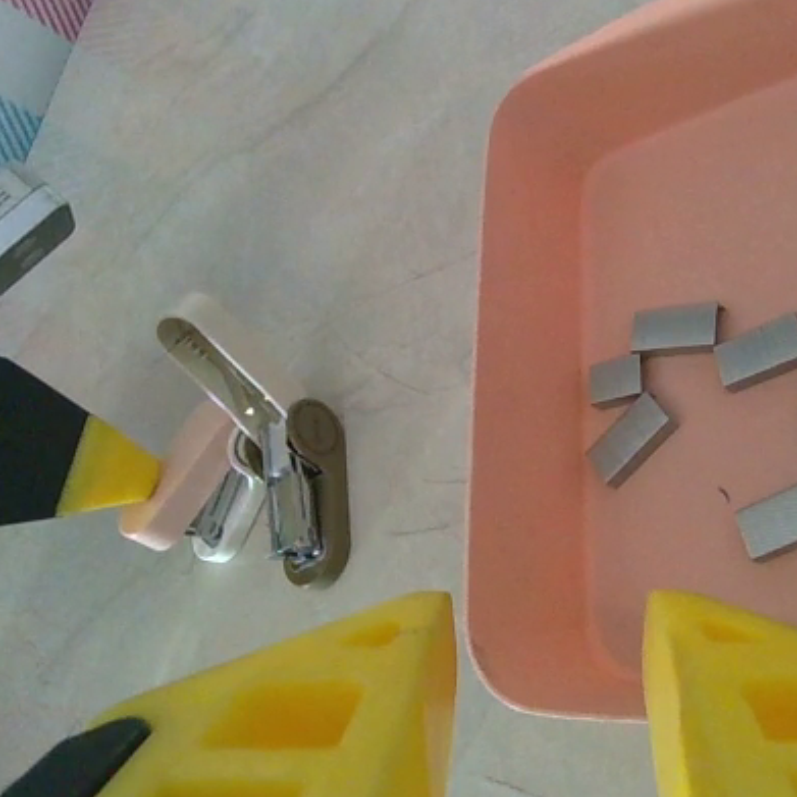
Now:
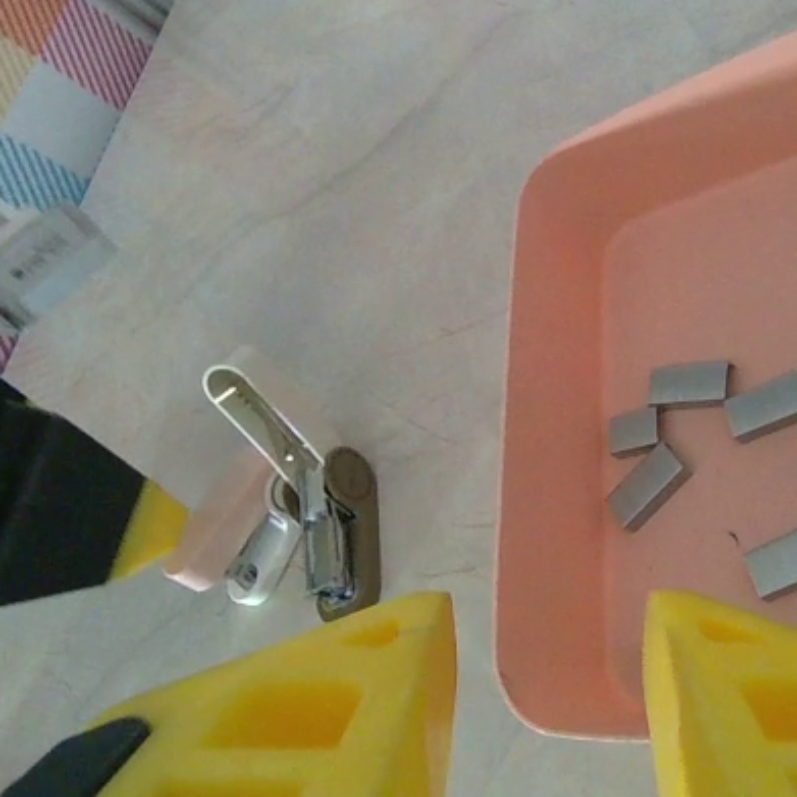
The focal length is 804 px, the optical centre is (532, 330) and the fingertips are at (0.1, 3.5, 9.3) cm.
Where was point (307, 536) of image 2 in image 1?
[272, 493]
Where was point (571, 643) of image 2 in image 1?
[550, 608]
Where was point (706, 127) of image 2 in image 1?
[695, 44]
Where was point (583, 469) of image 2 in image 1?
[562, 421]
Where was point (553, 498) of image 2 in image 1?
[529, 453]
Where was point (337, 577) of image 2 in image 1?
[303, 537]
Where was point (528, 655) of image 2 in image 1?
[502, 620]
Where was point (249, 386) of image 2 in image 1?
[203, 336]
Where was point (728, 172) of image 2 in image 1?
[720, 95]
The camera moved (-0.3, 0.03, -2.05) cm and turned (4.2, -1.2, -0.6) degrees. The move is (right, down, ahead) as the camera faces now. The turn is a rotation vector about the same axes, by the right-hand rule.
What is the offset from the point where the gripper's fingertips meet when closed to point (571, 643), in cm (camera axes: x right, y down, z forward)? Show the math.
Same point in image 1: (550, 608)
Lens distortion: small
Corrected for the turn = (550, 608) rotated by (-4.2, 1.2, 0.6) degrees = (564, 676)
Shift in y = 676 - 643 = 33 px
Pixels from centre = 676 - 330 = 346 px
Depth = (focal length * move down - pixels from centre * move ahead) / shift = (804 * 0.03 - 346 * (-2.05)) / 33 = (24.12 - (-709.3)) / 33 = 733.42 / 33 = 22.2 cm
Right of the camera = (x - centre x) * depth / focal length = (571 - 532) * 22.2 / 804 = 1.1 cm
Down from the camera = (y - centre y) * depth / focal length = (643 - 330) * 22.2 / 804 = 8.6 cm
Offset = (right, down, depth) - fingertips = (1.1, 8.6, 22.2) - (0.1, 3.5, 9.3) = (1.0, 5.1, 12.9) cm
Between the fingers? no
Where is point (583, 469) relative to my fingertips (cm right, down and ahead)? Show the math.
Same point in image 1: (562, 421)
Lens distortion: small
Corrected for the turn = (562, 421) rotated by (-4.2, 1.2, 0.6) degrees = (578, 482)
Shift in y = 482 - 469 = 13 px
Pixels from centre = 482 - 330 = 152 px
Depth = (focal length * move down - pixels from centre * move ahead) / shift = (804 * 0.03 - 152 * (-2.05)) / 13 = (24.12 - (-311.6)) / 13 = 335.72 / 13 = 25.8 cm
Right of the camera = (x - centre x) * depth / focal length = (583 - 532) * 25.8 / 804 = 1.6 cm
Down from the camera = (y - centre y) * depth / focal length = (469 - 330) * 25.8 / 804 = 4.5 cm
Offset = (right, down, depth) - fingertips = (1.6, 4.5, 25.8) - (0.1, 3.5, 9.3) = (1.5, 1.0, 16.5) cm
Between the fingers? no
